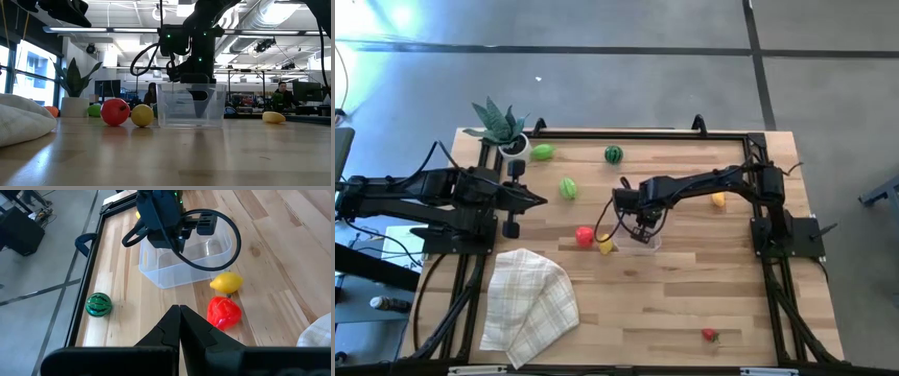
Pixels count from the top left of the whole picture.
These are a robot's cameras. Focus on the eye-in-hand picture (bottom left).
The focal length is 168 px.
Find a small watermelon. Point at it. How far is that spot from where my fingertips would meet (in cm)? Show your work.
Where the fingertips would meet: at (182, 314), depth ~ 11.0 cm
Small watermelon: at (98, 303), depth ~ 40.0 cm
Forward = object depth - fingertip depth = 40.0 - 11.0 = 29.0 cm
Right of the fingertips ~ -17.4 cm
Down from the fingertips ~ 2.7 cm
Straight-line distance = sqrt(forward**2 + right**2 + down**2) = sqrt(29.0**2 + (-17.4)**2 + 2.7**2) = 33.9 cm
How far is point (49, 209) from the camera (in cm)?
365.1
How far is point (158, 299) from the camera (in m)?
0.40
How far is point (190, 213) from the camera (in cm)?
28.8
